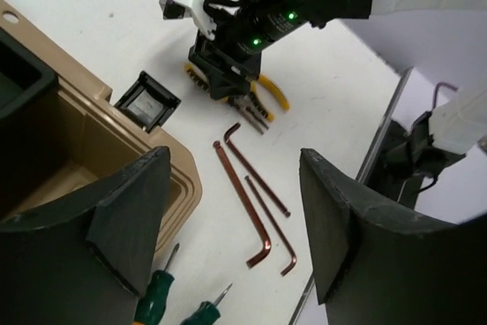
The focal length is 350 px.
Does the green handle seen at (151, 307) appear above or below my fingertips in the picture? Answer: below
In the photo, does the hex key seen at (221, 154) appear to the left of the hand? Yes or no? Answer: yes
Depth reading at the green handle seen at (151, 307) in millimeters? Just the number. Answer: 375
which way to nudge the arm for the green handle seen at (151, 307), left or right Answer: left
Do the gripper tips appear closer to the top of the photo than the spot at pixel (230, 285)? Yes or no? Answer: yes
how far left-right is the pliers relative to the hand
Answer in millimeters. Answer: right by 9
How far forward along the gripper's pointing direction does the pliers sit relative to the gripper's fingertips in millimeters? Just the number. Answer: 288
